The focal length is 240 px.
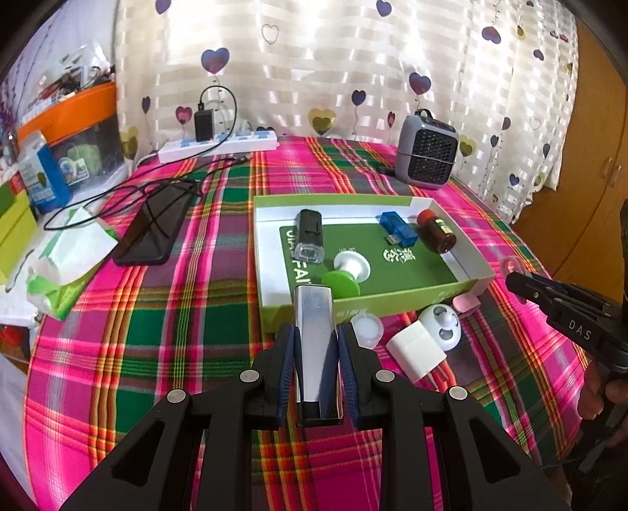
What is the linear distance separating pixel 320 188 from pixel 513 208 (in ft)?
2.989

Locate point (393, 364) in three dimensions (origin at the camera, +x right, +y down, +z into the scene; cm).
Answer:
(6.2, 7.5, 16.9)

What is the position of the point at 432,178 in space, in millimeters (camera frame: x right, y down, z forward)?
(214, -159, 375)

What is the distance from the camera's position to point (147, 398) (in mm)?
125

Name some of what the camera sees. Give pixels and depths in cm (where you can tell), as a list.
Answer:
- black phone (151, 224): 24.2 cm
- tissue pack (66, 259)
- green box (334, 199): 27.0 cm
- power strip (223, 149): 41.7 cm
- clear cap (367, 330)
- green-and-white spool (347, 271): 19.8 cm

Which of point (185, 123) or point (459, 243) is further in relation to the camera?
point (185, 123)

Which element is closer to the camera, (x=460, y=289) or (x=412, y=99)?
(x=460, y=289)

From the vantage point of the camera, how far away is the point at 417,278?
0.235 meters

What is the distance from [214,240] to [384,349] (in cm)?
19.8

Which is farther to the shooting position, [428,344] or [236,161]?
[236,161]

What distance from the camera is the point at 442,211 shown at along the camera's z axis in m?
0.280

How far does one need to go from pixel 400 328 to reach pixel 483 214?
1.145 feet

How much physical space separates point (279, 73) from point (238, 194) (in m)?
0.341

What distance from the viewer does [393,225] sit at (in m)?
0.272

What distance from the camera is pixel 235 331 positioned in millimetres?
176

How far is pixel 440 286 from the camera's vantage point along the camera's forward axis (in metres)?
0.183

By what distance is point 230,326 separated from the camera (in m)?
0.179

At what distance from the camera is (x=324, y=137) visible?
551 millimetres
